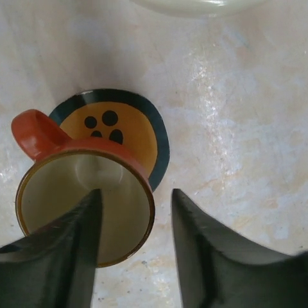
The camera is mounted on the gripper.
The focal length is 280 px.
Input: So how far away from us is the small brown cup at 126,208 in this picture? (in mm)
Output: Around 153 millimetres
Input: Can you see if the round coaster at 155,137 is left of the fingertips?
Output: No
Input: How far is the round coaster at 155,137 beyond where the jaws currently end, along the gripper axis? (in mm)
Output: Around 42 millimetres
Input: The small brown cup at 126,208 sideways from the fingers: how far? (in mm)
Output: Left 6 millimetres
